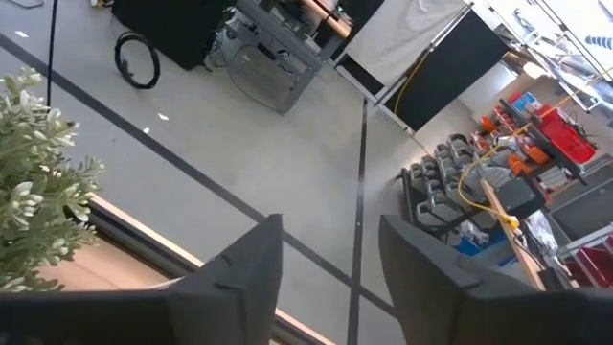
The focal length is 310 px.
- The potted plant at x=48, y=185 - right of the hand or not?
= No
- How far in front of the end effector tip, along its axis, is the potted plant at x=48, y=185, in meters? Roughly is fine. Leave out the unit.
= 0.04
